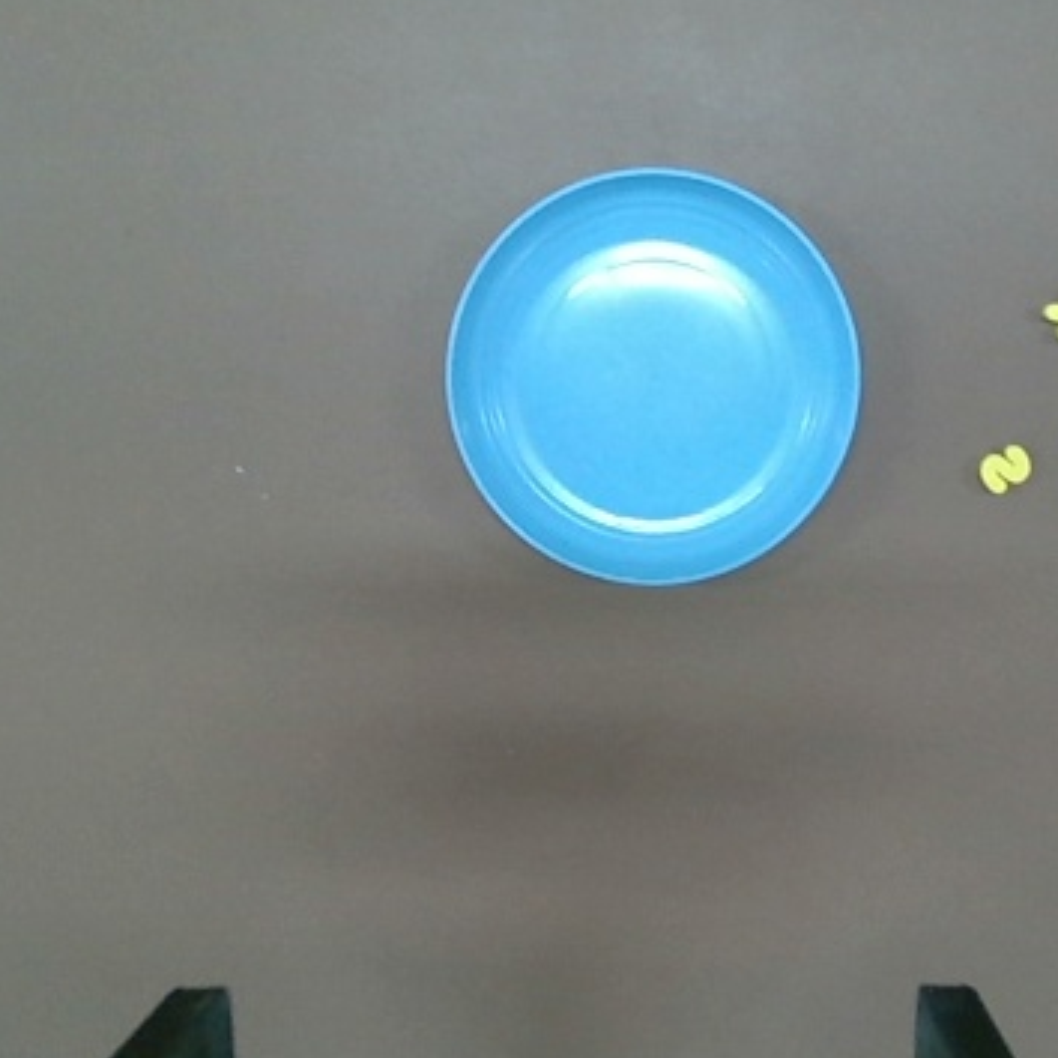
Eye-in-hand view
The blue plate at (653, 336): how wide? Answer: 197 millimeters or so.
